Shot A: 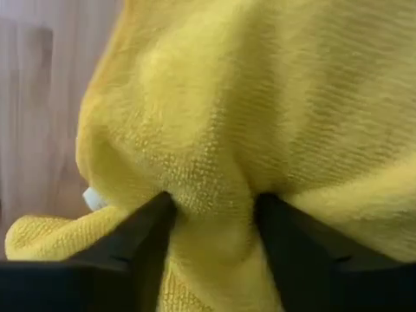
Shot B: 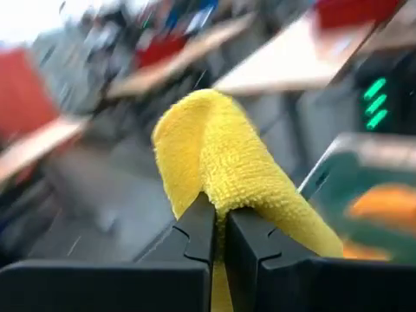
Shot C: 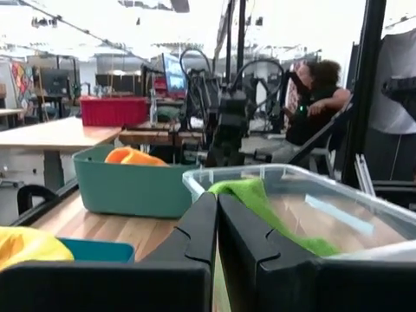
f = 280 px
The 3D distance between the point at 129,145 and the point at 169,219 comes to 134.2cm.
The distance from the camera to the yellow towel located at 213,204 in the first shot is 9.7cm.
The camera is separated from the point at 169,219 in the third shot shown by 59.1cm.
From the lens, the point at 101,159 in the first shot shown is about 10.4cm away.
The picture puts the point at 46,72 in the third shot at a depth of 489.2cm.
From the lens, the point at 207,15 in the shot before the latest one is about 407.0cm away.
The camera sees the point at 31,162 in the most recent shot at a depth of 402.3cm.
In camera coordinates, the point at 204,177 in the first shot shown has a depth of 9.3cm.
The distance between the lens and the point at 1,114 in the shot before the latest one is 280.7cm.
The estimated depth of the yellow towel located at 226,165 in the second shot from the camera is 10.0cm.
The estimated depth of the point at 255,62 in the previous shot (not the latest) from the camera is 195.3cm.
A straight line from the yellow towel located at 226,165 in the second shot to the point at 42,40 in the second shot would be 411.4cm long.
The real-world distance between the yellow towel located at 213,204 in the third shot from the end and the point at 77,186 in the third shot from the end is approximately 8.6cm.
